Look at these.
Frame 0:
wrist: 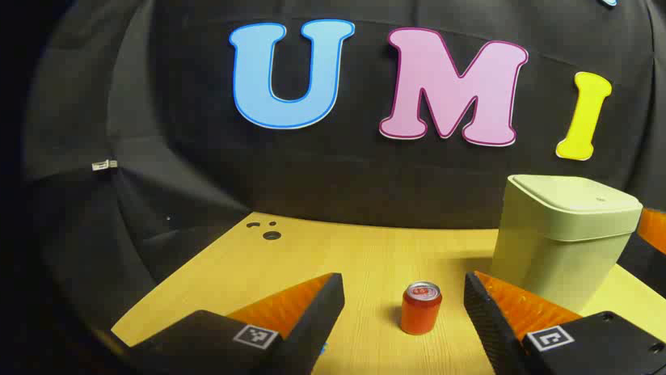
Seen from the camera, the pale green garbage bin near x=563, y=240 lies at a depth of 8.3 inches.
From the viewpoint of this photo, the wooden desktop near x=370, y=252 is 26.0 inches away.
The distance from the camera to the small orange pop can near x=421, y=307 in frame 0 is 13.4 inches.
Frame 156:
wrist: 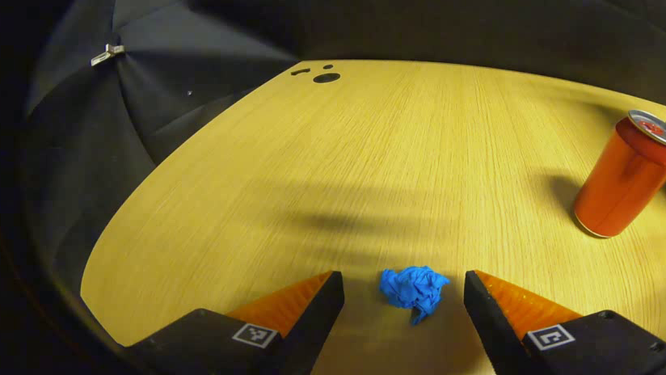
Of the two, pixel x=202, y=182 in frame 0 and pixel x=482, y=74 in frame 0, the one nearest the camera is pixel x=482, y=74 in frame 0.
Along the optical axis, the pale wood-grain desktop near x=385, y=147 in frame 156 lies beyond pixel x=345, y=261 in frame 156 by 3.7 inches.
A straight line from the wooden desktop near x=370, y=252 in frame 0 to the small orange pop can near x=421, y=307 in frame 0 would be 12.7 inches long.
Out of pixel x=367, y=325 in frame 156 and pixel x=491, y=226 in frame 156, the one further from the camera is pixel x=491, y=226 in frame 156.
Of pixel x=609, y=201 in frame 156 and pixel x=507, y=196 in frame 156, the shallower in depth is pixel x=609, y=201 in frame 156.
